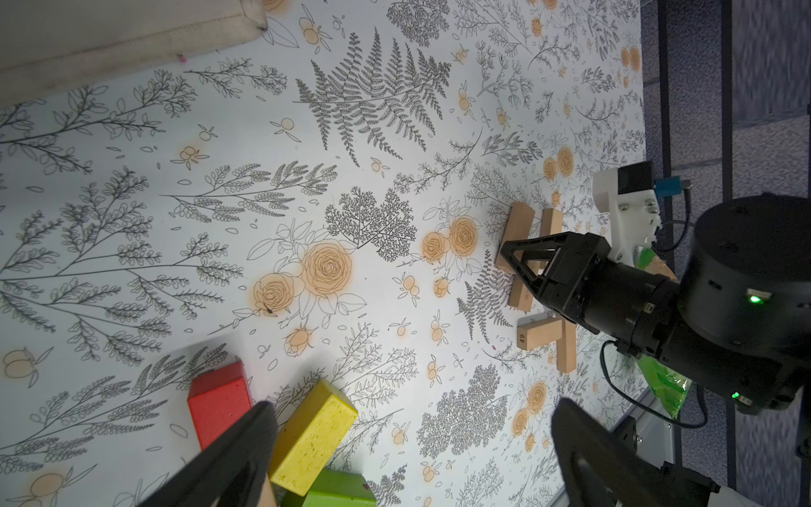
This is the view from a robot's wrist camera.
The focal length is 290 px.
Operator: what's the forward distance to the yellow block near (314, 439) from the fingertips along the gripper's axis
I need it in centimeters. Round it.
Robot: 6 cm
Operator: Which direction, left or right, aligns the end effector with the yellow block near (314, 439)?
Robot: left
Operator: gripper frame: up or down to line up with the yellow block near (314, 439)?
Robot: down
